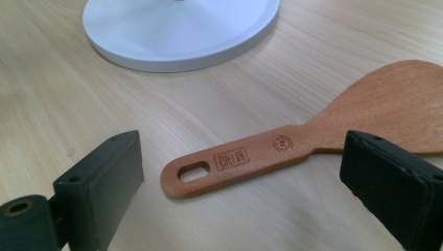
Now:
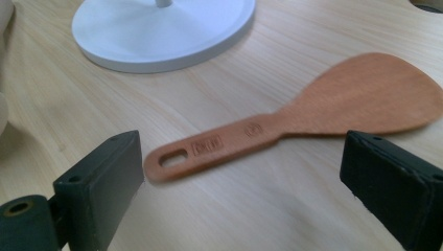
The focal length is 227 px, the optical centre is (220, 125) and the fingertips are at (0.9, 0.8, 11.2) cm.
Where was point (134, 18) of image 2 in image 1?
[147, 12]
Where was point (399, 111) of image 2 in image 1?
out of view
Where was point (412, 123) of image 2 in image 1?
out of view
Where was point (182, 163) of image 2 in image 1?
[203, 178]
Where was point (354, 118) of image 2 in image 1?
[395, 134]
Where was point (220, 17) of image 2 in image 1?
[242, 14]
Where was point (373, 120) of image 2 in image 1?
[416, 138]
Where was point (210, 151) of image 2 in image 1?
[235, 165]
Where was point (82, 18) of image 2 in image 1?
[93, 9]
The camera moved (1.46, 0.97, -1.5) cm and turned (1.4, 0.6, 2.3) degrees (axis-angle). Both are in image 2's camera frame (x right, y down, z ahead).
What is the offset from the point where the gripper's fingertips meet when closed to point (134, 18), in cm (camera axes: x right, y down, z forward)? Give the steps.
Same point in image 1: (147, 12)
Lens distortion: small
Corrected for the turn = (147, 12) rotated by (-1.4, -0.6, -2.3) degrees = (141, 21)
Parallax in x = 141 − 134 = 7 px, too small to triangulate
Depth by eye ≈ 24.5 cm
Right of the camera ≈ -9.4 cm
Down from the camera ≈ -11.7 cm
Offset = (right, down, depth) − fingertips = (-9.4, -11.7, 24.5) − (0.9, 0.8, 11.2) = (-10.3, -12.5, 13.3) cm
If I closed now, would that point be between the fingertips? no
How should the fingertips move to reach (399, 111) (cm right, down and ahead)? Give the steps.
Same point in image 1: out of view, so can't triangulate
Depth by eye ≈ 15.7 cm
Right of the camera = (x − centre x) × depth / focal length = (399 − 220) × 15.7 / 227 = 12.4 cm
Down from the camera = (y − centre y) × depth / focal length = (111 − 125) × 15.7 / 227 = -1.0 cm
Offset = (right, down, depth) − fingertips = (12.4, -1.0, 15.7) − (0.9, 0.8, 11.2) = (11.5, -1.8, 4.5) cm
If I closed now, would that point be between the fingertips? no
